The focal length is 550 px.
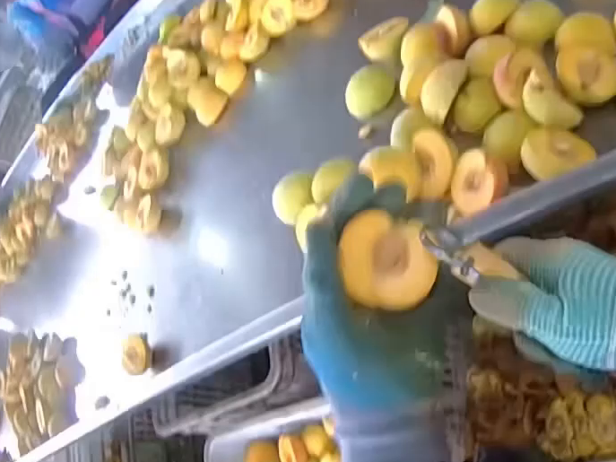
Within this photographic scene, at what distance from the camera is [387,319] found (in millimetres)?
315

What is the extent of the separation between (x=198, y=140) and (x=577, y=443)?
720 mm

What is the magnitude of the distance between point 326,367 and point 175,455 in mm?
977

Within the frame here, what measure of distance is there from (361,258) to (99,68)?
1.44 m

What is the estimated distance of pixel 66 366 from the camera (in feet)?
3.28

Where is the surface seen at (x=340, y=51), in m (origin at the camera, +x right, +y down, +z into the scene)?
(0.034, -0.253, 0.753)

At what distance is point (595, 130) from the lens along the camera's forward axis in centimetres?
41.8

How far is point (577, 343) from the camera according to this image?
25.4 cm

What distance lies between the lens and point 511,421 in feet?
1.94

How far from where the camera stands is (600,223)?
66.4cm

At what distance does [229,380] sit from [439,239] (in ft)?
2.62

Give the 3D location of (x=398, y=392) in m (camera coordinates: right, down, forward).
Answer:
(0.049, 0.089, 0.294)

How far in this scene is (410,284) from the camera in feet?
1.05

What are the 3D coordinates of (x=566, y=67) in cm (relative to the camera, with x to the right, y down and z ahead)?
(20.5, -14.5, 41.4)

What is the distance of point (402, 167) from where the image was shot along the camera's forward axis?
498mm

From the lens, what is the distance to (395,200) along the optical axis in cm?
34.0
